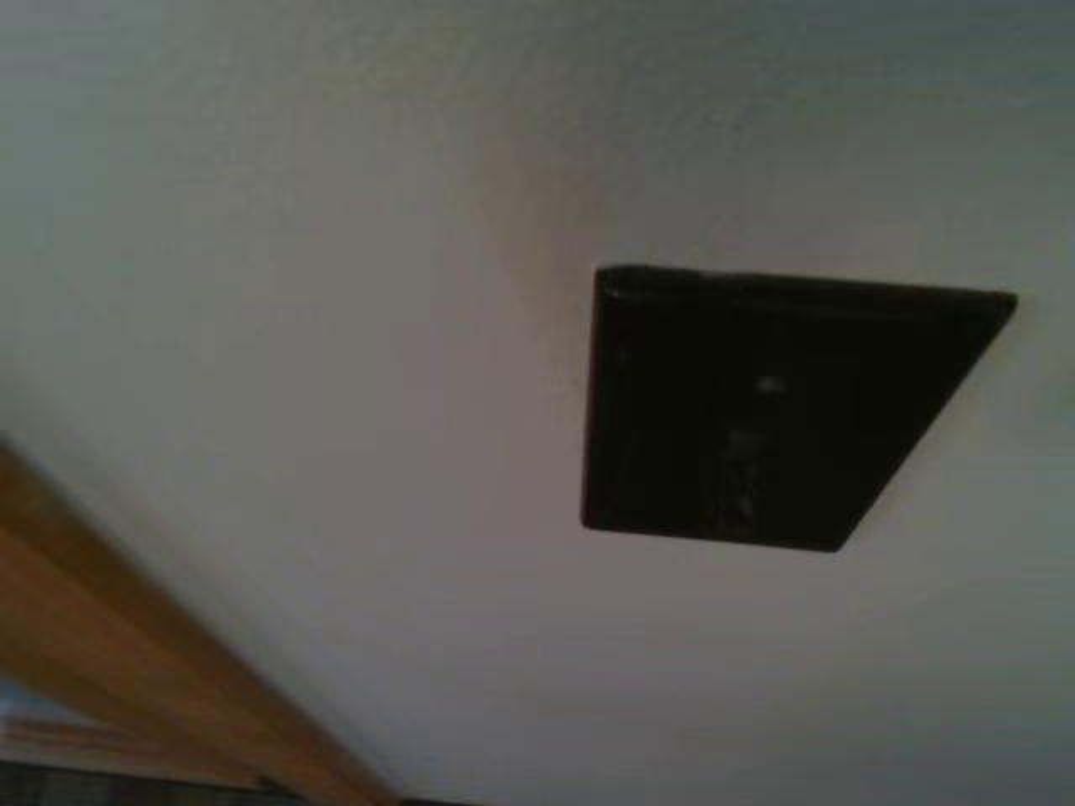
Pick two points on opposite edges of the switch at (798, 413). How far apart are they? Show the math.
Actual size ≈ 6.8 cm
Endpoints: (589, 398), (930, 423)
Size in pixels = √((930 - 589)² + (423 - 398)²) = 342 px
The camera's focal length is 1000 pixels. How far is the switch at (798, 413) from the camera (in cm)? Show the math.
Distance = focal length × actual size / size in pixels = 1000 × 6.8 / 342 = 19.9 cm
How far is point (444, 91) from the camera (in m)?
0.142
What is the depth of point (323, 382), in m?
0.226
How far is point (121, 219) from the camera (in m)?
0.179
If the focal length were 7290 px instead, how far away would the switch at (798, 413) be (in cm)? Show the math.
Distance = focal length × actual size / size in pixels = 7290 × 6.8 / 342 = 144.9 cm
